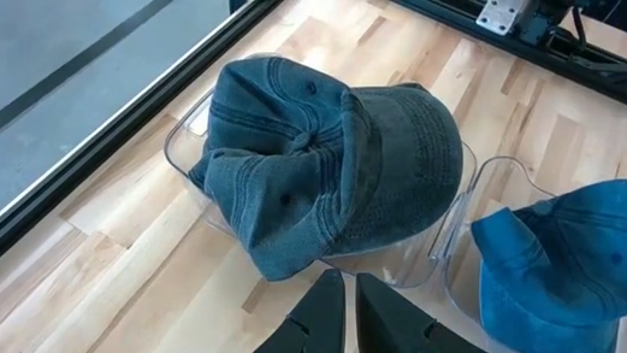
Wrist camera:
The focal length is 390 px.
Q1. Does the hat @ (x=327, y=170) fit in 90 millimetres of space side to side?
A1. No.

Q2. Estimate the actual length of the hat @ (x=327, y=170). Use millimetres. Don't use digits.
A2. Two hundred four millimetres.

